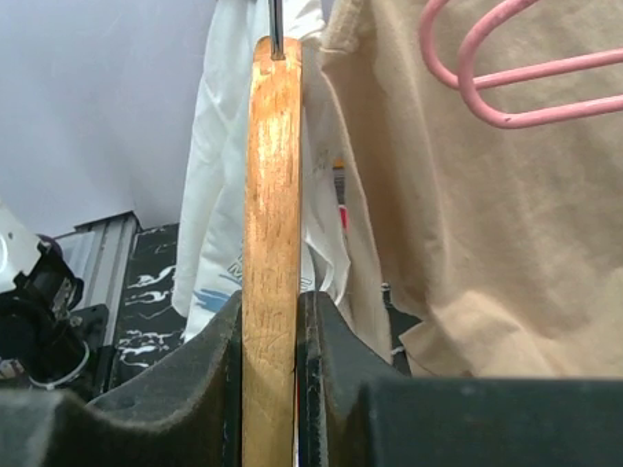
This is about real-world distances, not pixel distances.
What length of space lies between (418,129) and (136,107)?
22.71 inches

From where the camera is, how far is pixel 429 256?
0.316 metres

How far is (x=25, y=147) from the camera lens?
2.496 ft

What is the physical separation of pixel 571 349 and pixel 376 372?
0.314 metres

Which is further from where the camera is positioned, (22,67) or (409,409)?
(22,67)

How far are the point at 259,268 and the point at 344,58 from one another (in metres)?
0.175

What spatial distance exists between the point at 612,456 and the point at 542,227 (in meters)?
0.311

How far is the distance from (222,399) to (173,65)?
2.355 feet

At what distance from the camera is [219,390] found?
7.8 centimetres

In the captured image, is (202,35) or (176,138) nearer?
(202,35)

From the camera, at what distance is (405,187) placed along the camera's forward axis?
0.295 meters

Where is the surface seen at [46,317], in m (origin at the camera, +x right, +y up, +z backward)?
(-0.252, -0.080, -0.509)

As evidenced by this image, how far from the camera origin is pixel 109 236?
810 millimetres

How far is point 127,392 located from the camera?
0.252ft

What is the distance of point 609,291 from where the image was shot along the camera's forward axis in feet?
1.133

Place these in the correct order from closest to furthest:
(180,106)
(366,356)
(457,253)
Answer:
(366,356)
(457,253)
(180,106)

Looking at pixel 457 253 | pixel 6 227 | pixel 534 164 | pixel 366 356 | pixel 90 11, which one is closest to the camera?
pixel 366 356

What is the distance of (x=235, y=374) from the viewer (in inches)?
3.45

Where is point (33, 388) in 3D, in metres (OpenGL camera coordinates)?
(-0.295, -0.164, -0.566)

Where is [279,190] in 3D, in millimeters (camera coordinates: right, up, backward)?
(-6, 9, -108)

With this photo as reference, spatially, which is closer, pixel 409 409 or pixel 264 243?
pixel 409 409

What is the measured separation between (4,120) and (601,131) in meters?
0.736

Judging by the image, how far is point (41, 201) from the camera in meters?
0.811
